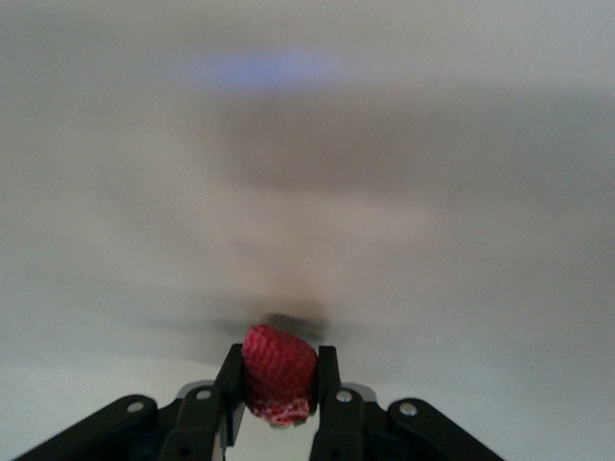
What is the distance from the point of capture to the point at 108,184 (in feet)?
0.42

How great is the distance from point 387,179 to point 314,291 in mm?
54

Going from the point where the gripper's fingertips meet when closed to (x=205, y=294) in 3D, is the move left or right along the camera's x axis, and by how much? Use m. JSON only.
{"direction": "left", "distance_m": 0.032}

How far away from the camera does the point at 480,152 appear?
0.395 ft

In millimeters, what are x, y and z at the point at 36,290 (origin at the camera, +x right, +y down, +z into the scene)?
(-113, 24, 152)

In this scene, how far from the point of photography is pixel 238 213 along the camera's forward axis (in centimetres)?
13.3

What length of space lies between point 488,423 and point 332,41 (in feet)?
0.64

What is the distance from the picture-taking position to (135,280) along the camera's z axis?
14.9 centimetres

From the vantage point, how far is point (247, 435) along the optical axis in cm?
19.9

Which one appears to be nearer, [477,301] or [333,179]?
[333,179]

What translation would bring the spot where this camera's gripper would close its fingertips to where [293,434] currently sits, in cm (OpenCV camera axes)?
(0.2, 4.9, 3.4)

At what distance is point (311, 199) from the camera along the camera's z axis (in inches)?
5.10

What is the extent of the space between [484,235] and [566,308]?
0.05m

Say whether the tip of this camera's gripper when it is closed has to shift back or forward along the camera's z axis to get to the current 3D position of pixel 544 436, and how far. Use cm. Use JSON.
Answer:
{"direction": "forward", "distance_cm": 3.2}

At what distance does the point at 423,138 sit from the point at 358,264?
2.04 inches

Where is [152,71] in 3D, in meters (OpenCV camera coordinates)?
(-0.047, -0.048, 0.110)

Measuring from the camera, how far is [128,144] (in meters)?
0.12

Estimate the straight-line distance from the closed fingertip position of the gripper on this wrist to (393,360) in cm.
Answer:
4.9

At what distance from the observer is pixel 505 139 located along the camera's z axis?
0.12 m

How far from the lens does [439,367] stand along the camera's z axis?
17.1 centimetres

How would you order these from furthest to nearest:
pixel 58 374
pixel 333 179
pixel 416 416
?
pixel 58 374 → pixel 333 179 → pixel 416 416

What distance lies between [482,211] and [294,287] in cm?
7.6

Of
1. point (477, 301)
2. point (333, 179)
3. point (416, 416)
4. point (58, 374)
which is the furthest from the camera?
point (58, 374)

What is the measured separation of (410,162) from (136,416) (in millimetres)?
113

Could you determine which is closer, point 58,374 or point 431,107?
point 431,107

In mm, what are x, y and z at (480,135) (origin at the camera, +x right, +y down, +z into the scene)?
(54, -31, 118)

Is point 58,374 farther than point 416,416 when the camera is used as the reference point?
Yes
